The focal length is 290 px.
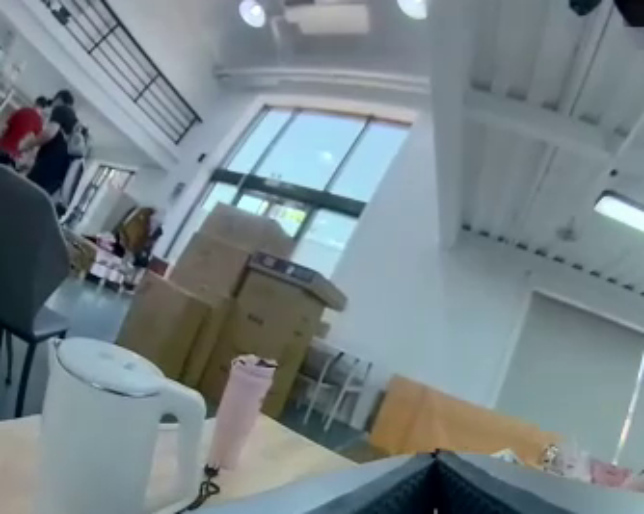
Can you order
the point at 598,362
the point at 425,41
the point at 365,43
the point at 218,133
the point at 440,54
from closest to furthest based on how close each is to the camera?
the point at 440,54, the point at 598,362, the point at 425,41, the point at 365,43, the point at 218,133

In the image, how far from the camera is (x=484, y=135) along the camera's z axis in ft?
6.688

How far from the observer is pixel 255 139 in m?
5.721

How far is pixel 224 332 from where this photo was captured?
239.2cm

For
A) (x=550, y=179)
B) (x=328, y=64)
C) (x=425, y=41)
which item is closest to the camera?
(x=550, y=179)

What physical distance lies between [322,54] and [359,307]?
14.190 feet

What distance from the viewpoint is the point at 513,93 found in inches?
62.45

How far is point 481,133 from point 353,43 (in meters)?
3.351

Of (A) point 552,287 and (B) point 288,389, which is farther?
(A) point 552,287

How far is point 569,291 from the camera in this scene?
8.658 feet

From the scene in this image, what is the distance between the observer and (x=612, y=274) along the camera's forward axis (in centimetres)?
230.4

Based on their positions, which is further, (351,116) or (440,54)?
(351,116)

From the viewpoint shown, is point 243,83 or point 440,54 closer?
point 440,54

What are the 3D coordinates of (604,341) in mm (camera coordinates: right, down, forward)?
(3370, 953, 2328)

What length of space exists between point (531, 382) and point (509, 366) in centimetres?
33.3

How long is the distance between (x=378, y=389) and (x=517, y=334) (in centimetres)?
176.3

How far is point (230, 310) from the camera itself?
244.7 cm

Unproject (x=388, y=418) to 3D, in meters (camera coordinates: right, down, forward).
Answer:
(0.599, 1.651, 2.640)

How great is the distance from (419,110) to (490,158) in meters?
2.429

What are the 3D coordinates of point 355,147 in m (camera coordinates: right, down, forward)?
(0.479, -1.793, 4.746)

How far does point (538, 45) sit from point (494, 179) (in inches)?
54.02

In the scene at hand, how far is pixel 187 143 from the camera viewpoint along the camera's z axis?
6.086 meters

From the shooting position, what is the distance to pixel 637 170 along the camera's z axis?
1.171m
